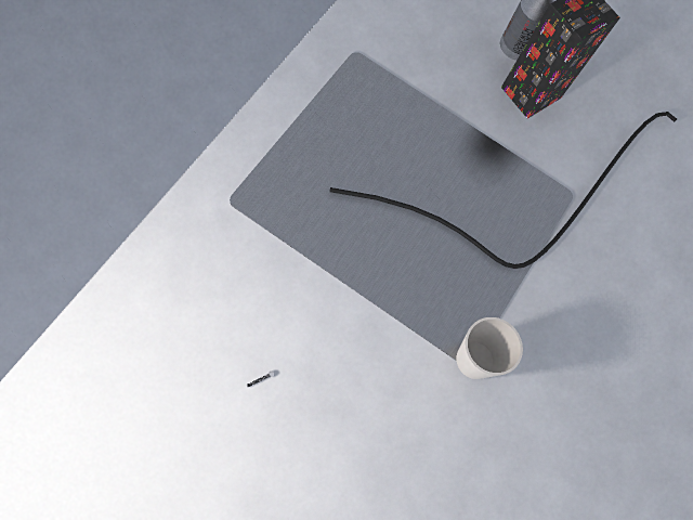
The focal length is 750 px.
The depth of point x=138, y=11 is 199.7 centimetres.
Point x=576, y=44 appears at a camera distance of 95.9 centimetres.
From the lens, the cup seen at x=489, y=349 is about 97.6 centimetres away.
